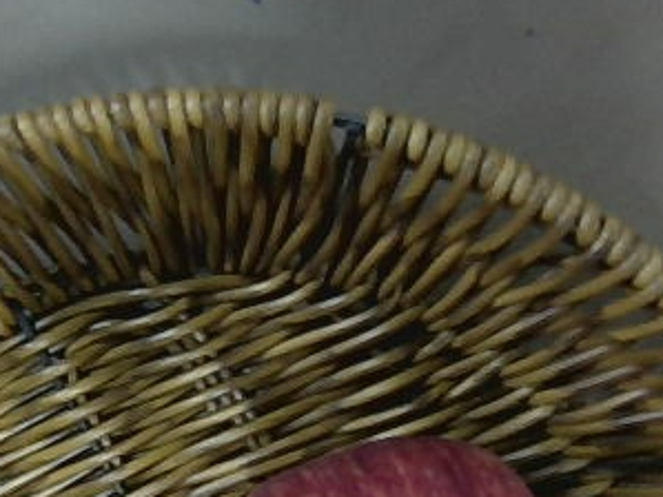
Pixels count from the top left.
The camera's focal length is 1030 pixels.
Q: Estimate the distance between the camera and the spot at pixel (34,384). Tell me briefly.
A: It's about 197 mm away.
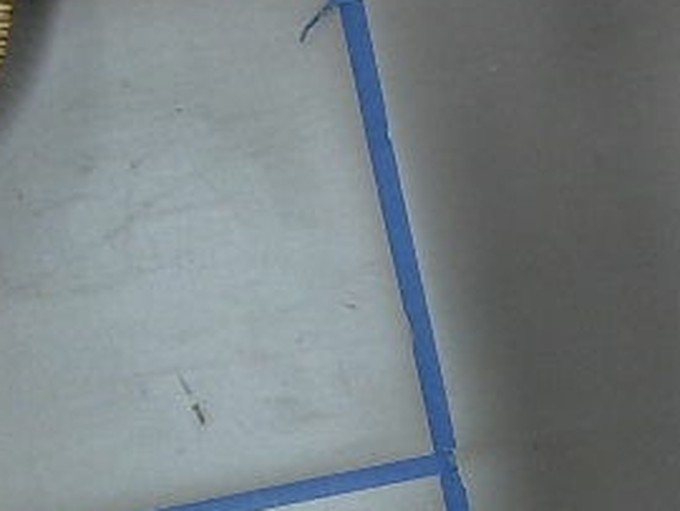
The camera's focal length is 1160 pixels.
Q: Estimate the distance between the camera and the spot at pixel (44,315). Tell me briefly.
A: It's about 492 mm away.
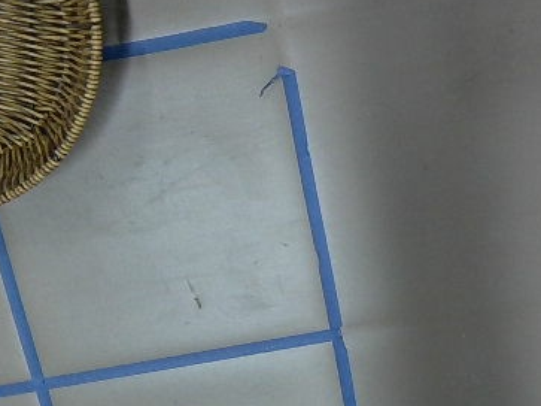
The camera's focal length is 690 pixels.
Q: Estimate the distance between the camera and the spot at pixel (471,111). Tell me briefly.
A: It's about 482 mm away.
